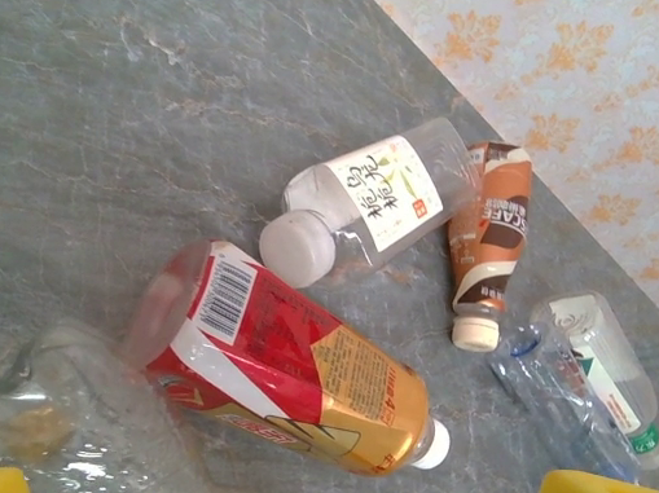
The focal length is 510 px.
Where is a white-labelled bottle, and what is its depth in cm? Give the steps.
Pixel: (355, 207)
Edge pixels: (346, 154), (387, 262)
Size in the image = √((387 − 346)² + (262 − 154)²) = 116 px
Actual size ≈ 6.7 cm
Distance from the camera = focal length × actual size / size in the image = 510 × 6.7 / 116 = 29.5 cm
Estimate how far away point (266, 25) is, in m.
0.351
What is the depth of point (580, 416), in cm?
39.5
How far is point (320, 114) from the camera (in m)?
0.363
